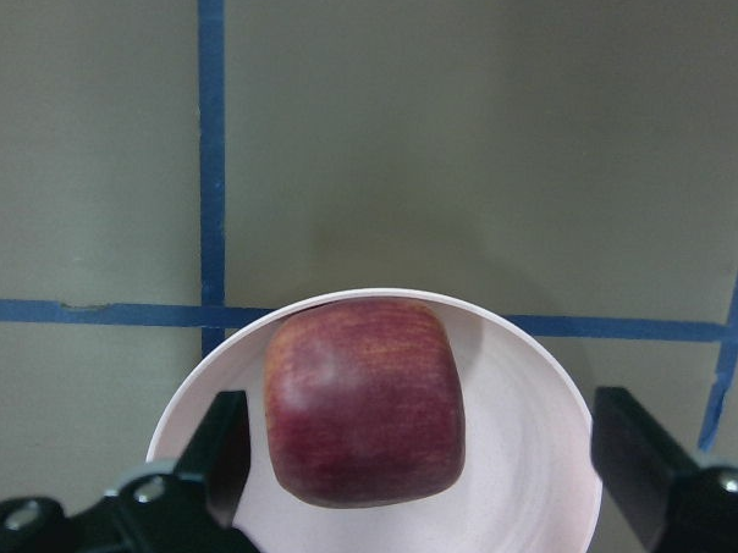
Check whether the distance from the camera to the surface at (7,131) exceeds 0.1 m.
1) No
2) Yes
2)

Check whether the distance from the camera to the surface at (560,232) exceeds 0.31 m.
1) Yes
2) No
2)

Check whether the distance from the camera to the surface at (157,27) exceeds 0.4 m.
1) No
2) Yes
1)

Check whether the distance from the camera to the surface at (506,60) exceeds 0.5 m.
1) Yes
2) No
2)

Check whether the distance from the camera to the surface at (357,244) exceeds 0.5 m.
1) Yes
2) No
2)

